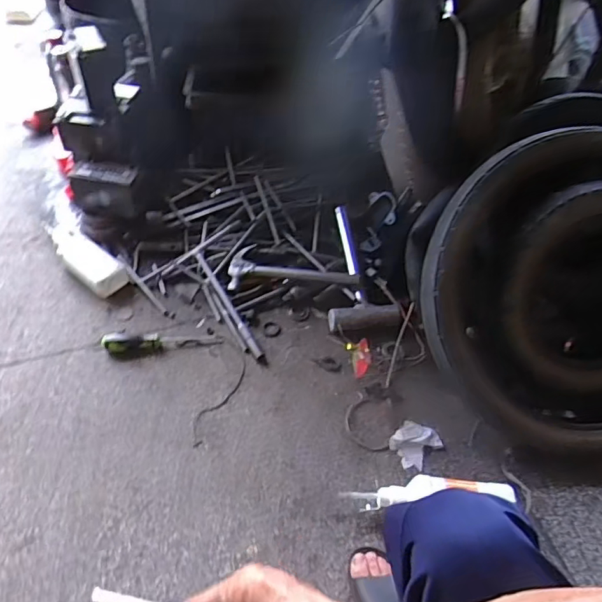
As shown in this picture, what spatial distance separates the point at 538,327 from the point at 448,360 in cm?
39.1

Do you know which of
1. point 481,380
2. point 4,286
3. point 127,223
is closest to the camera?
point 481,380

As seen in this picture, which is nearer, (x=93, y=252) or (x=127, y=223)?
(x=93, y=252)

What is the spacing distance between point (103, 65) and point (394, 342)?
2.867 ft

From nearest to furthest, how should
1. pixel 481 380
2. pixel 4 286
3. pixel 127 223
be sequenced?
pixel 481 380, pixel 4 286, pixel 127 223

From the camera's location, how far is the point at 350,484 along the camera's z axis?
868mm

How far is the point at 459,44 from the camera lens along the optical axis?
0.845 meters

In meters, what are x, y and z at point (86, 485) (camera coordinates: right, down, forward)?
(-0.354, 0.303, 0.832)

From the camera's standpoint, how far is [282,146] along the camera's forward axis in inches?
53.31

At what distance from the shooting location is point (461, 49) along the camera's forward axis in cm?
84.6

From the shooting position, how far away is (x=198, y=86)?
1.279 m

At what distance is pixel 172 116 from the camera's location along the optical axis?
1.260 m

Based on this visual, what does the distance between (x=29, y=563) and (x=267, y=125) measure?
1080mm

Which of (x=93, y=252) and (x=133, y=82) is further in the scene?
(x=133, y=82)

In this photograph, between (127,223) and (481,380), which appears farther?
(127,223)

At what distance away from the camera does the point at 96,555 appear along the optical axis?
76.4 cm

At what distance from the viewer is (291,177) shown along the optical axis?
137.2 cm

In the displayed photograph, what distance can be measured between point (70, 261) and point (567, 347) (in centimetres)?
107.6

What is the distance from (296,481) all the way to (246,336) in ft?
1.041

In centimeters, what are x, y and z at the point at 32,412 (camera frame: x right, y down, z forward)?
(-48.6, 20.1, 91.6)

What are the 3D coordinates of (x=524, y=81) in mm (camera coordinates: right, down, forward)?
(514, -504, 1162)

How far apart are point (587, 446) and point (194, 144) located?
3.667ft

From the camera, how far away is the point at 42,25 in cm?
226.6
